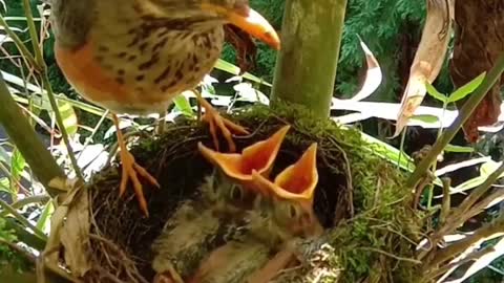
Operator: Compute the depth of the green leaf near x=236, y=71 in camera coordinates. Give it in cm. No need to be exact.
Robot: Approx. 74cm
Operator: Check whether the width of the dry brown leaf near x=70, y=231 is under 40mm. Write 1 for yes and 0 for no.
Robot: 1
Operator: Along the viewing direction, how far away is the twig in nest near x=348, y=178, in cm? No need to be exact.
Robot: Approx. 65cm
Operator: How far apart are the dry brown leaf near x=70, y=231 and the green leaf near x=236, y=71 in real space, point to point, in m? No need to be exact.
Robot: Approx. 0.17m
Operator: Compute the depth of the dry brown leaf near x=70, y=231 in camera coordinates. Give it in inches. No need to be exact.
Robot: Approx. 24in
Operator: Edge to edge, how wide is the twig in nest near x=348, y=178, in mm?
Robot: Approx. 2mm
